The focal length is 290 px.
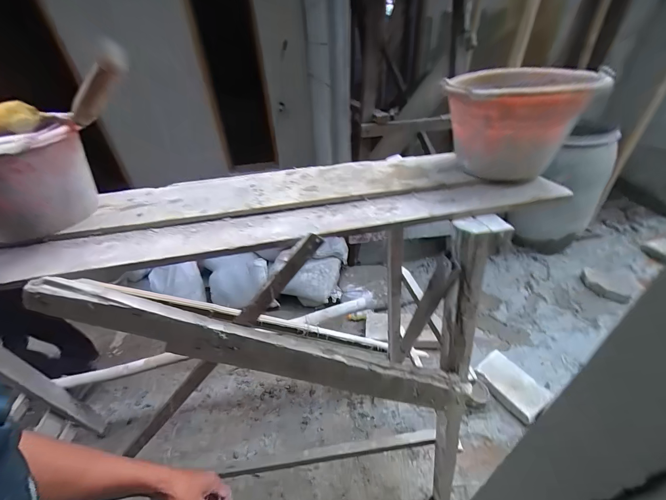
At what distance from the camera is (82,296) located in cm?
44.6

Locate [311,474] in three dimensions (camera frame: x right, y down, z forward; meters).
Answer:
(-0.095, 0.985, 1.277)

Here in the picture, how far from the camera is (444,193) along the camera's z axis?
561 millimetres

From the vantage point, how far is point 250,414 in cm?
147.9

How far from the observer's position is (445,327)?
62.0 cm

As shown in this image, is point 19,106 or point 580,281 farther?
point 580,281

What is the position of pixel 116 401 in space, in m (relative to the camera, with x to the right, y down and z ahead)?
(-1.129, 0.788, 1.515)

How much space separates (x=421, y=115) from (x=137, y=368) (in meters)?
1.916

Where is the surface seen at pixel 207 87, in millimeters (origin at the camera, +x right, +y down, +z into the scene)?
(-714, -929, 1660)

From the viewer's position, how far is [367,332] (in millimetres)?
1764

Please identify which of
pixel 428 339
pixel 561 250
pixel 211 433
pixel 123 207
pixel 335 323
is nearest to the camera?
pixel 123 207

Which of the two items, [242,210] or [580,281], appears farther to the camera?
[580,281]

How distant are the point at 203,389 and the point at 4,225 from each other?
1359mm

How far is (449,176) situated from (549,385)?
5.251 feet

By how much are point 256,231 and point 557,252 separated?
2409 mm

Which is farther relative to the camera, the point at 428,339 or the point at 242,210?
the point at 428,339

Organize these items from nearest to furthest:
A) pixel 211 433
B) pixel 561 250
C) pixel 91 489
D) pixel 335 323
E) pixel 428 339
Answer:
pixel 91 489
pixel 211 433
pixel 428 339
pixel 335 323
pixel 561 250

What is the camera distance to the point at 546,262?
2084 mm

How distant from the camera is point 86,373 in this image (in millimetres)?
1264

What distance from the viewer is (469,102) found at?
0.485 metres

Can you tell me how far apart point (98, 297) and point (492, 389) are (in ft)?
5.264

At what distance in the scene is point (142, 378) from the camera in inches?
64.42

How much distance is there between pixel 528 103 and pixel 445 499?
1.378m
